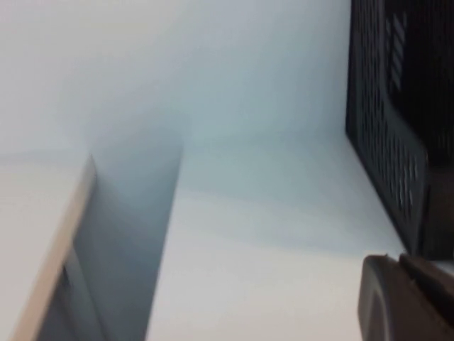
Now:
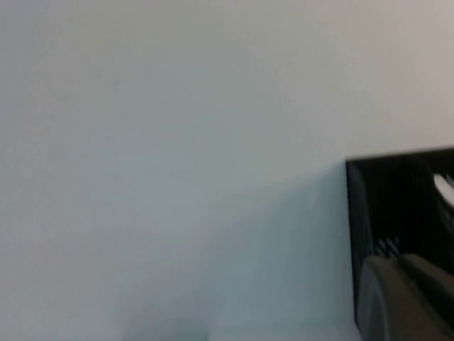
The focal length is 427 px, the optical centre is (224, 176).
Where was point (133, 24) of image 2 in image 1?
out of view
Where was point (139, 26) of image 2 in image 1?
out of view
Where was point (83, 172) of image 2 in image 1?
out of view
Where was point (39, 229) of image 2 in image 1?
out of view
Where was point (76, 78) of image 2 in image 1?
out of view
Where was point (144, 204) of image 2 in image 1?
out of view
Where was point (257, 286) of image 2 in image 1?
[239, 78]
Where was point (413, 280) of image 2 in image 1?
on the gripper
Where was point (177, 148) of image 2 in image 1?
out of view
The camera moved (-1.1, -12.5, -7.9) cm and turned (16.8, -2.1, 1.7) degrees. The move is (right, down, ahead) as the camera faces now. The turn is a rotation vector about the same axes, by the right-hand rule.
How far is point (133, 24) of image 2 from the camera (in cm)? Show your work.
Same point in image 1: out of view, so can't triangulate
Depth by eye ≈ 55.3 cm
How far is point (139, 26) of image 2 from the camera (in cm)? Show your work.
Same point in image 1: out of view, so can't triangulate
Depth by eye ≈ 55.3 cm
